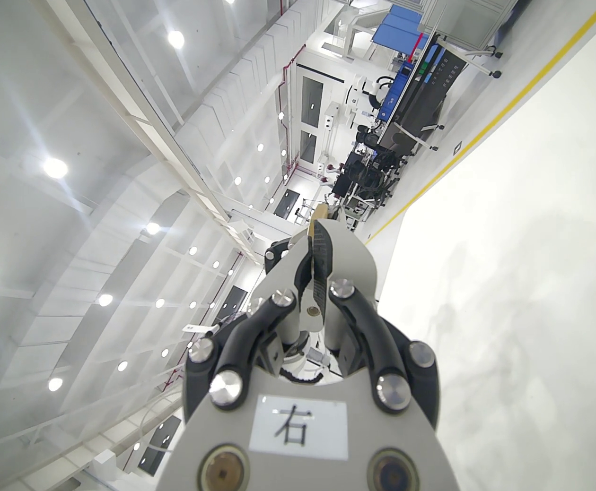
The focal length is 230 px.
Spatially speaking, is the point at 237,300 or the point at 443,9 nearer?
the point at 443,9

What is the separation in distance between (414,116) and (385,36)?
10.957 feet

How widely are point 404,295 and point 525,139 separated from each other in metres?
0.297

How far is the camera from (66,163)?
2385 millimetres

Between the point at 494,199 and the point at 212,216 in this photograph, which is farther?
the point at 212,216

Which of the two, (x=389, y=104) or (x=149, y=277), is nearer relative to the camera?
(x=389, y=104)

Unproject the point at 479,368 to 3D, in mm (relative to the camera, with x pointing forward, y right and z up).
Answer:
(212, 175, -119)

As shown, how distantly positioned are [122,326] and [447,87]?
5.952 metres

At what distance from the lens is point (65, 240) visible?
2674 millimetres

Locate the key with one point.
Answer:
[319,210]

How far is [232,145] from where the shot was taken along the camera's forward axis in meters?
4.721

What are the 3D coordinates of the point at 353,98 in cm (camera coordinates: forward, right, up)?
(367.9, 94.7, 254.1)

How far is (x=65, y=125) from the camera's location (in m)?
2.219

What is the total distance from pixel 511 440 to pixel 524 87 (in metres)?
2.176

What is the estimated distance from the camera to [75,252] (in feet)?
9.017

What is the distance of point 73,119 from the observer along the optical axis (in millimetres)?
2264

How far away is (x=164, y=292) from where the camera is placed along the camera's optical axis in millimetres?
4745

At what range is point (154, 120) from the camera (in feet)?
8.409
